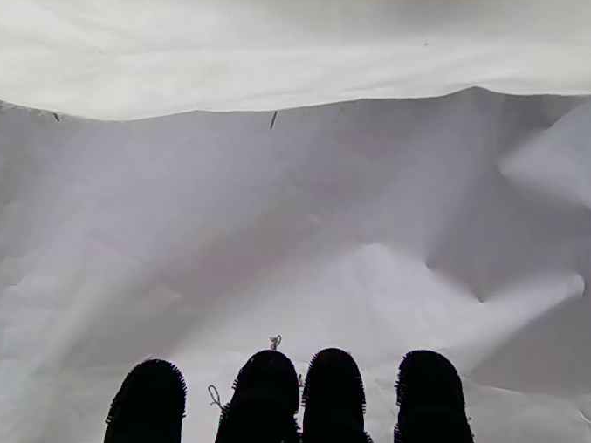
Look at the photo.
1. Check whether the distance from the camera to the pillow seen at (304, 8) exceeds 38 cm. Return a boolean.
False
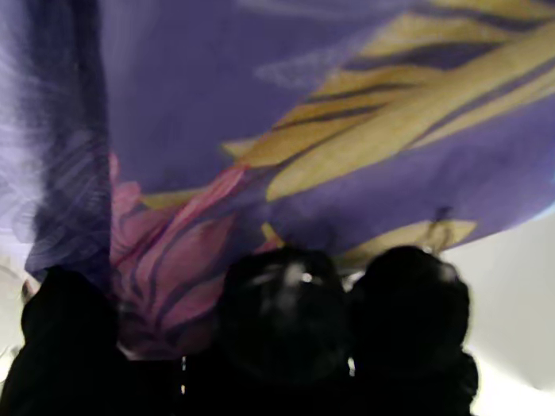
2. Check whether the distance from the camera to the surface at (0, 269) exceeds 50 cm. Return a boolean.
False
